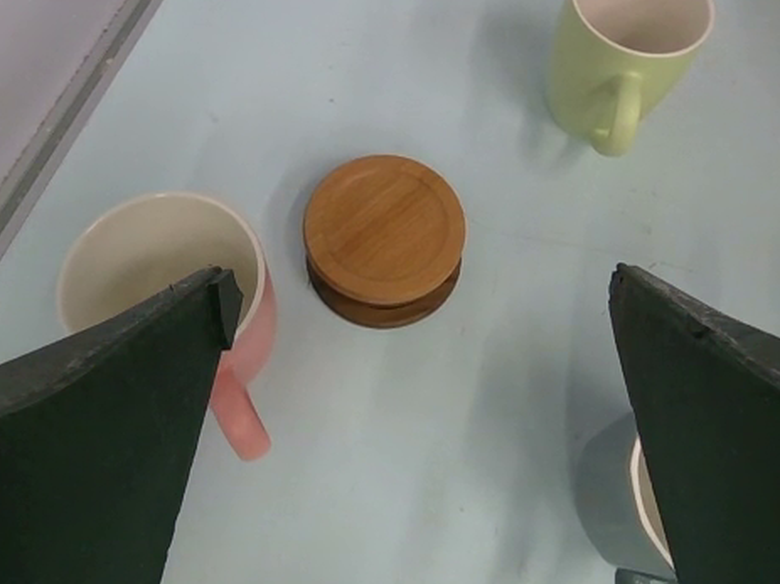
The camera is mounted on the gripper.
If the gripper heads right from where it is now, is it moving away from the pink mug near (155, 238)?
(1) Yes
(2) No

1

Picture-wise, does getting the pink mug near (155, 238) to the yellow-green mug near (639, 10) require moving it down or up?
(1) up
(2) down

1

Which direction, right or left, would a robot push the pink mug near (155, 238) to get it to the yellow-green mug near (639, 10)?
(1) left
(2) right

2

